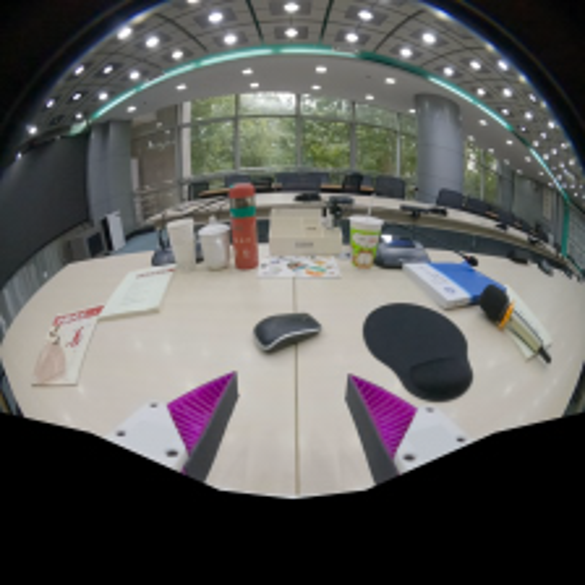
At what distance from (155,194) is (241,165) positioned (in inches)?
88.28

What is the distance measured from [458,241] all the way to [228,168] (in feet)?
15.826

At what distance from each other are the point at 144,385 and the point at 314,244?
1.868ft

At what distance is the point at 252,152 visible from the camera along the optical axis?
447.7 cm

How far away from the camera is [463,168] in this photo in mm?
2850

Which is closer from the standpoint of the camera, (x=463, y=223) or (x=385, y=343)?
(x=385, y=343)

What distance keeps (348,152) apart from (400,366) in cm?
566.7

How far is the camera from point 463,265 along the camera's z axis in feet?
1.934

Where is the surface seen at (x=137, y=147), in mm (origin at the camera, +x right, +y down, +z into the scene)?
(-3845, -3558, 3695)

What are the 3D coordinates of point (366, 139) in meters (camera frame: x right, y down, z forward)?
(1.807, -3.711, 4.452)

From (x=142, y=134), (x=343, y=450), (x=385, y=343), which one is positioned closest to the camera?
(x=343, y=450)

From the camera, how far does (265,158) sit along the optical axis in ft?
14.991

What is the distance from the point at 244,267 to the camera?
23.60 inches

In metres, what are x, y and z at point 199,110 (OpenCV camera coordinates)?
(-2.182, -4.237, 3.695)

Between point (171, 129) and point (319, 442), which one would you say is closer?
point (319, 442)

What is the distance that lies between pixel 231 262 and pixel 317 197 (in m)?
1.266

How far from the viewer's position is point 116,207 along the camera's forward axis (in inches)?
137.33

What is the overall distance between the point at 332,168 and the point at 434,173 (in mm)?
2490

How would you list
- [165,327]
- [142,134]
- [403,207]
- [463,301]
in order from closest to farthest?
[165,327] < [463,301] < [403,207] < [142,134]

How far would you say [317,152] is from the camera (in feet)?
15.153

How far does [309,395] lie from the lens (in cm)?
27.1

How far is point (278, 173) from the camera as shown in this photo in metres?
4.083

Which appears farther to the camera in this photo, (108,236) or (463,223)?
(108,236)
